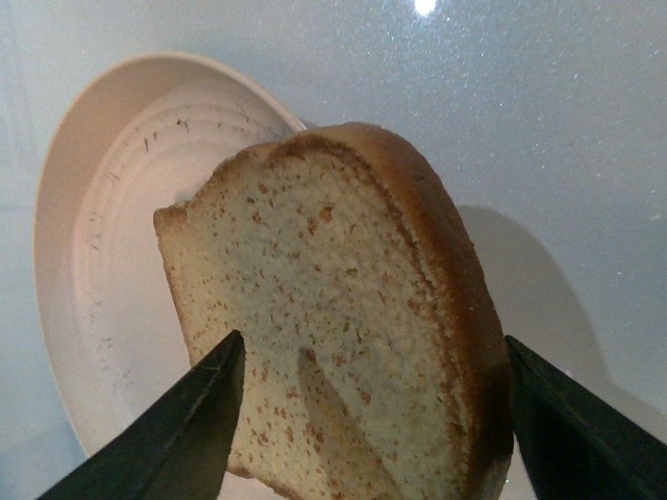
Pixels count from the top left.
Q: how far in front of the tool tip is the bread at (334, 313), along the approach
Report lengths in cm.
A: Around 0.6 cm forward.
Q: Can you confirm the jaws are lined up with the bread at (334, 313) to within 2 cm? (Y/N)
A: Y
